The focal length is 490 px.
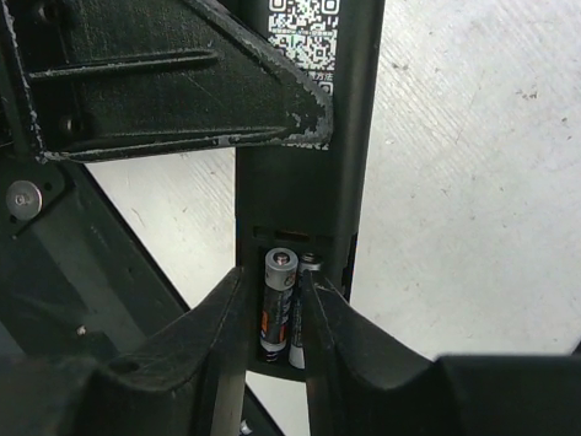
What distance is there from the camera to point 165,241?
34.9 centimetres

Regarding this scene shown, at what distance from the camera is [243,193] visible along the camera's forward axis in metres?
0.145

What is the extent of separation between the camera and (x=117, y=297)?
0.359 metres

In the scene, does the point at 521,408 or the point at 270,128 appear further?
the point at 270,128

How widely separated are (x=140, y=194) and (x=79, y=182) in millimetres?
50

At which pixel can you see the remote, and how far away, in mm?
(305, 188), 140 mm

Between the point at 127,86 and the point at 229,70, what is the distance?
0.098 ft

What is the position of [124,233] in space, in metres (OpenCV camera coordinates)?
(-0.122, 0.012, 0.354)

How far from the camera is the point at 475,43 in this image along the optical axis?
11.78 inches

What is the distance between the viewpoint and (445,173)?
0.310m

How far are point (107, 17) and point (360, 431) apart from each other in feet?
0.394

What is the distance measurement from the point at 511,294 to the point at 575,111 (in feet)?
0.391

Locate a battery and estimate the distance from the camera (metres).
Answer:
[280,280], 0.147 metres

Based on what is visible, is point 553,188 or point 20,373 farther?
point 553,188

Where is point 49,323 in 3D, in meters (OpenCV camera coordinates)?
(-0.187, 0.082, 0.371)

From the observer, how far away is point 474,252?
0.312m

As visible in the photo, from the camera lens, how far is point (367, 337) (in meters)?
0.090

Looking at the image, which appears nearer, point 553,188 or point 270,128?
point 270,128

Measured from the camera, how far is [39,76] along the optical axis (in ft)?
0.410
